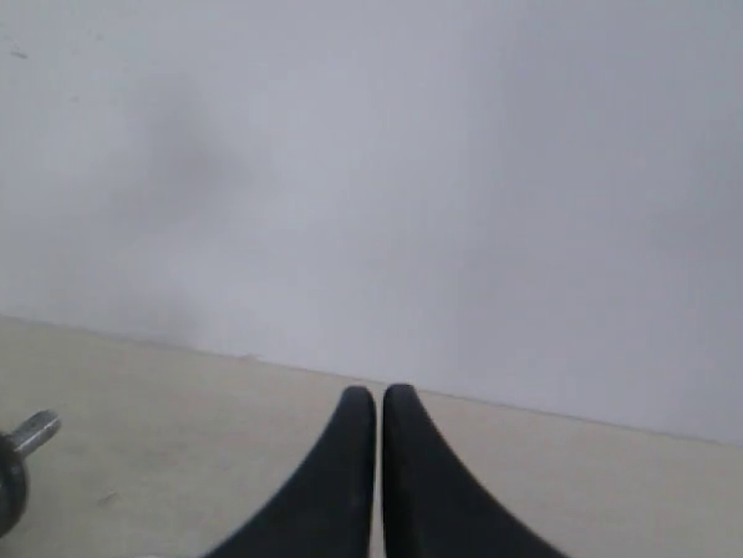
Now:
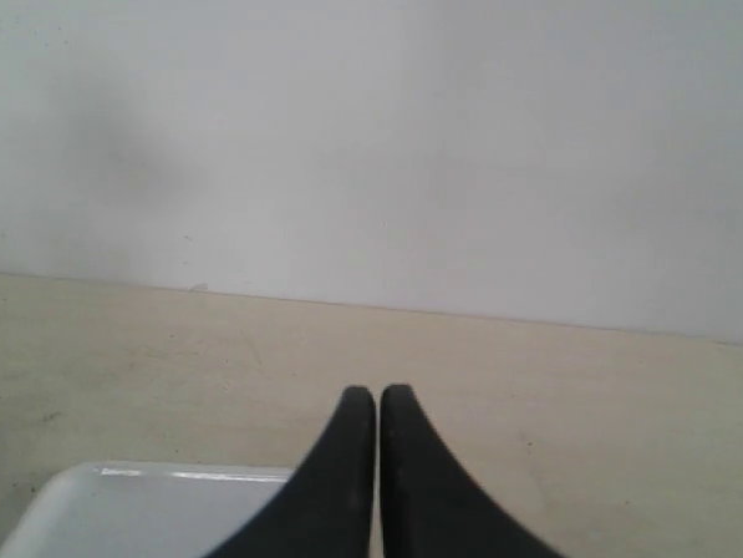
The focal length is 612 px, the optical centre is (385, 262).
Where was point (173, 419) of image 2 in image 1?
[218, 509]
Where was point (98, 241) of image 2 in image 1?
[158, 307]
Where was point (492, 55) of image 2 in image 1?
[545, 164]
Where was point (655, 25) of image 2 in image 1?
[712, 146]
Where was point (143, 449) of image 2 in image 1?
[189, 542]
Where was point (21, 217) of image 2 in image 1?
[90, 281]
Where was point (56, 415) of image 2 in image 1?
[111, 497]
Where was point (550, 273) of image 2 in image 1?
[593, 371]
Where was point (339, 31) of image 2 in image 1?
[397, 134]
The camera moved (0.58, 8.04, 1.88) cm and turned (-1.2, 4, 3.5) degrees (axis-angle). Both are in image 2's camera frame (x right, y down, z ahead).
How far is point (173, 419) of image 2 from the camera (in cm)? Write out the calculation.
In image 1: (218, 509)
Lens distortion: small
With the camera's turn undone = (218, 509) rotated by (1.2, -4, -3.5) degrees = (188, 510)
Shift in y = 510 - 419 = 91 px
Pixels from centre = 510 - 262 = 248 px
Depth = (focal length · move down - pixels from centre · move ahead) / shift = (612 · 8.04 - 248 · 1.88) / 91 = (4920.48 - 466.24) / 91 = 4454.24 / 91 = 48.9 cm
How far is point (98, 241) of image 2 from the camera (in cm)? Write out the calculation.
In image 1: (158, 307)
Lens distortion: small
With the camera's turn undone = (158, 307) rotated by (1.2, -4, -3.5) degrees = (111, 311)
Shift in y = 311 - 241 = 70 px
Pixels from centre = 311 - 262 = 49 px
Depth = (focal length · move down - pixels from centre · move ahead) / shift = (612 · 8.04 - 49 · 1.88) / 70 = (4920.48 - 92.12) / 70 = 4828.36 / 70 = 69.0 cm
